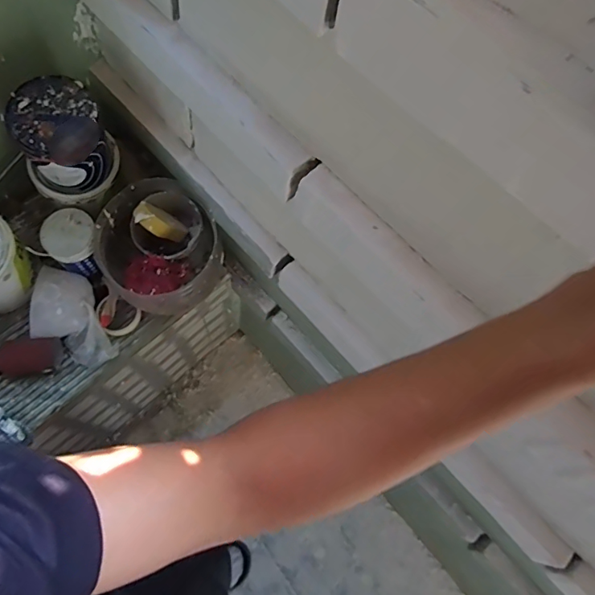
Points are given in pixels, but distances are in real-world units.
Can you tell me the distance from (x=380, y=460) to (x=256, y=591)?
1.265 meters

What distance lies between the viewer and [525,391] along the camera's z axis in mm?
237

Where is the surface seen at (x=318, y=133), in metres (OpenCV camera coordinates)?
(0.024, -0.202, 0.569)

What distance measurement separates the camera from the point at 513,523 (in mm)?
768

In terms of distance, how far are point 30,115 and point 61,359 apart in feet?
1.573

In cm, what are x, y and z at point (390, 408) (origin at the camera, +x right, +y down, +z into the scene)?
(5.0, 6.0, 26.9)

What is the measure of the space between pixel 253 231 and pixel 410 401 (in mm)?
624

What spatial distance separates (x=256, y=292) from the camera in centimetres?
109.2

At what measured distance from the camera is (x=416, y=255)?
21.54 inches

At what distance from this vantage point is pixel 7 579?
7.73 inches

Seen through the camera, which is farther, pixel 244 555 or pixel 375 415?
pixel 244 555

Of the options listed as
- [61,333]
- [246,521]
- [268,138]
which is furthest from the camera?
[61,333]

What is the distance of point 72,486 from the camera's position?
231 millimetres

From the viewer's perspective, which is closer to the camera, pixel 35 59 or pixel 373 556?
pixel 35 59

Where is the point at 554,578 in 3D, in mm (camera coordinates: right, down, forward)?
(375, 410, 765)

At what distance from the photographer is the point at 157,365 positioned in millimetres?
1203

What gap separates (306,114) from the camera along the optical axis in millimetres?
565

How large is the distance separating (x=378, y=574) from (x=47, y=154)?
1331mm

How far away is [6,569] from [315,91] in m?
0.511

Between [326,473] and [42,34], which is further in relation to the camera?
[42,34]

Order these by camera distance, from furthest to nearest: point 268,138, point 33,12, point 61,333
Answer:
point 61,333, point 33,12, point 268,138

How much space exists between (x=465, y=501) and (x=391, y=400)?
0.810 meters

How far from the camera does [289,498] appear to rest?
0.300m
